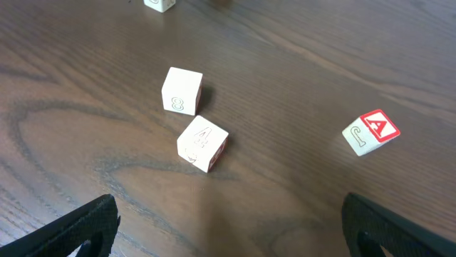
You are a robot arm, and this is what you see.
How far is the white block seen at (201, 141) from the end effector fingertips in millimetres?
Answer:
About 85 mm.
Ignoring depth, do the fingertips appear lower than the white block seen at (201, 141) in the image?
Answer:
Yes.
